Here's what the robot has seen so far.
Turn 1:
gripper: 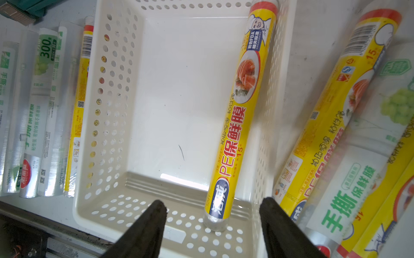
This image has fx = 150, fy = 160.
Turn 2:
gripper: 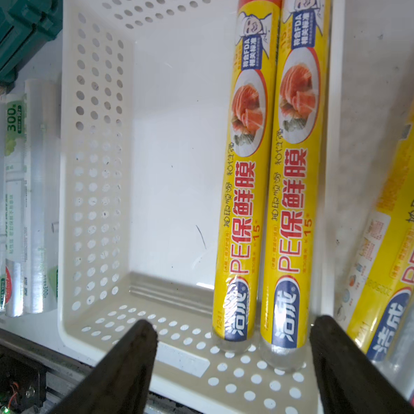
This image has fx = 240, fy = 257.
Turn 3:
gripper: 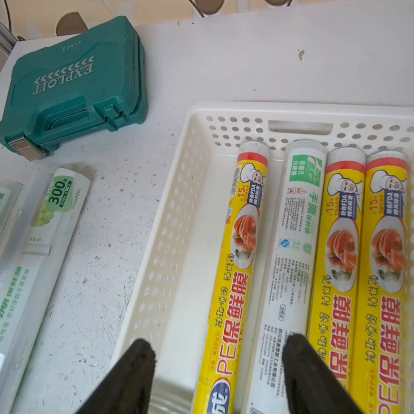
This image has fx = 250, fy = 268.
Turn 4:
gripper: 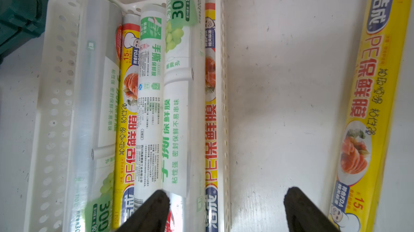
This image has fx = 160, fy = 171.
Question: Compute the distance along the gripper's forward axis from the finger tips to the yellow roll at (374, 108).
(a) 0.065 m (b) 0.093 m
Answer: b

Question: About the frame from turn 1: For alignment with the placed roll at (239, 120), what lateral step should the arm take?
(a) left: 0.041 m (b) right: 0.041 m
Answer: b

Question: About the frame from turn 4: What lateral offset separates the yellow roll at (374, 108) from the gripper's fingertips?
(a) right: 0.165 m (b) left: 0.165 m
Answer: a

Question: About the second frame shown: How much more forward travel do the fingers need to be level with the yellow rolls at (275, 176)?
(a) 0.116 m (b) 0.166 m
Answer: a

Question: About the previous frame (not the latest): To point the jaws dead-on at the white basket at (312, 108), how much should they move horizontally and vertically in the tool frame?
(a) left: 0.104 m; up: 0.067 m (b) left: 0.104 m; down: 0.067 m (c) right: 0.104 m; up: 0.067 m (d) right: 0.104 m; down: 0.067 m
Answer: c

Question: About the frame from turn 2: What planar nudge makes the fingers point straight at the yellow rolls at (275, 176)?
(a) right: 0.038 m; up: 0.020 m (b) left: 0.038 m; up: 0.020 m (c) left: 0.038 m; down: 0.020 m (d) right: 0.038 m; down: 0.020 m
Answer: a

